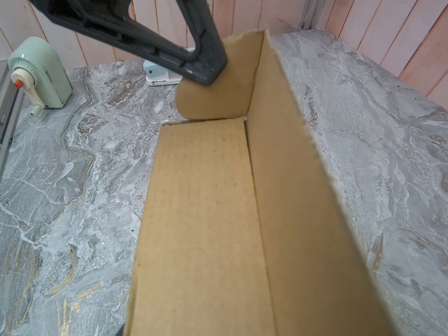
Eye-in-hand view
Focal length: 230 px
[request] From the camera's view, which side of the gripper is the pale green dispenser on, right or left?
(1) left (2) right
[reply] (1) left
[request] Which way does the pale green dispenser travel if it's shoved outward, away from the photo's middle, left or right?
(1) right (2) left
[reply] (2) left
